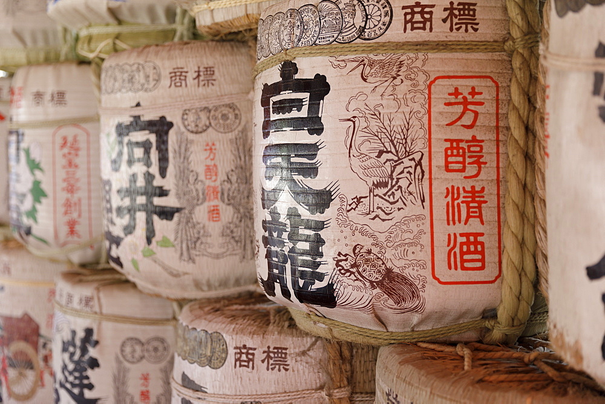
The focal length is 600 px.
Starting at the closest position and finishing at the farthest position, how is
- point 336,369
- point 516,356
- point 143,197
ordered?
point 516,356 → point 336,369 → point 143,197

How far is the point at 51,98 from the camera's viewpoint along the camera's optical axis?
1.30 meters

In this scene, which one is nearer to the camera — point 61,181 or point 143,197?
point 143,197

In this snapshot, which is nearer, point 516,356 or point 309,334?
point 516,356

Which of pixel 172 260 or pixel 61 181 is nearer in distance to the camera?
pixel 172 260

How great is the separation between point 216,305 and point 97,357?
317 mm

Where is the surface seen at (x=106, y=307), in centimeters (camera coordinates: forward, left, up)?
(119, 39, -21)

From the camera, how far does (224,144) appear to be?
101cm

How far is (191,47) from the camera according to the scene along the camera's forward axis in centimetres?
103

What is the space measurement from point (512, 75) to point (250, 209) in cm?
50

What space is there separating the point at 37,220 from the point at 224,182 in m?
0.55

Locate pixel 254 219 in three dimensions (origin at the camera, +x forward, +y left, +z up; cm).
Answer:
(89, 7, -3)

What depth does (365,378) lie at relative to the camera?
0.89m

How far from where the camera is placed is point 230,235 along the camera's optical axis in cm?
102

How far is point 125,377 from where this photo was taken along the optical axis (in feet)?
3.88

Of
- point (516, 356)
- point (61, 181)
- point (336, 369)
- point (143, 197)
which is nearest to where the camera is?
point (516, 356)

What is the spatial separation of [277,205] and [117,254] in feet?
1.50

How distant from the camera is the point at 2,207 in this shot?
5.31 feet

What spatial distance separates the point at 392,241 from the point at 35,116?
3.11ft

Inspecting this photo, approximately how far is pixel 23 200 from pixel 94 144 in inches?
8.2

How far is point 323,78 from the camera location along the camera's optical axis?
2.38 feet

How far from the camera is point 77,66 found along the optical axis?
1319 mm

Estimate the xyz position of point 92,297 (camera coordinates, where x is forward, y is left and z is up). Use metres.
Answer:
(1.20, 0.42, -0.19)
